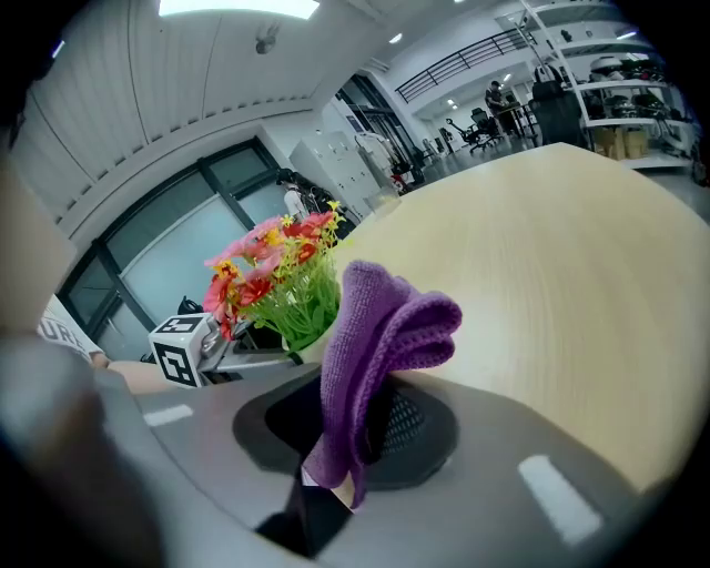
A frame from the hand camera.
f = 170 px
Question: Depth check: which is nearer the camera, point (276, 173) or point (460, 200)?
Answer: point (460, 200)

Question: distance from camera to point (346, 201)? (Unit: m)
Answer: 2.13

Question: is the camera less than 0.24 meters away from point (466, 206)
Reply YES or NO.
Answer: NO

Question: how far away is point (276, 198) from the camera in this shot
(Unit: m)
Answer: 2.34

Question: What's the distance from my viewpoint to point (200, 332)? (Unit: m)
Answer: 0.15

Question: distance camera point (208, 274)
(Unit: m)
Answer: 1.76

